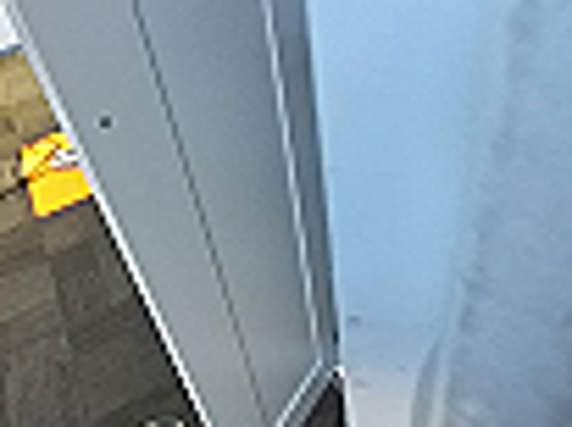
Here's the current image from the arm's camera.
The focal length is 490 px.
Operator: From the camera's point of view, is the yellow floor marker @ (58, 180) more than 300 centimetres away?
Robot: No
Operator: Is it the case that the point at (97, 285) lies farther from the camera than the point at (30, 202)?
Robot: No
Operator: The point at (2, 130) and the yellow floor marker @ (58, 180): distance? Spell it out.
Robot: Sixty-six centimetres
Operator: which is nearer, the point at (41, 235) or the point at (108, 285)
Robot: The point at (108, 285)
